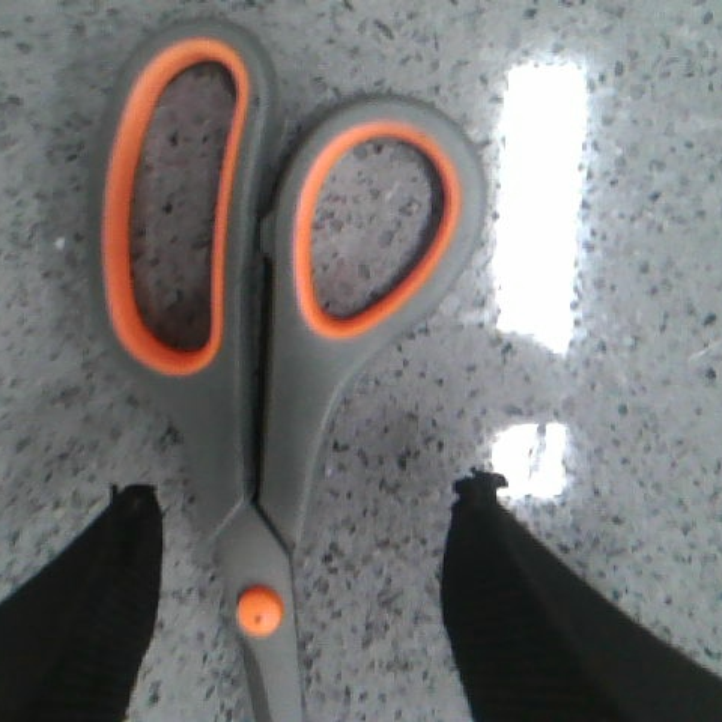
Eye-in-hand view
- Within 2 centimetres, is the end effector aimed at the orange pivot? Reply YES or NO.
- NO.
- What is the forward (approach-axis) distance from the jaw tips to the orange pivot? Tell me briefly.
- The along-axis distance from the fingertips to the orange pivot works out to 3.4 centimetres.
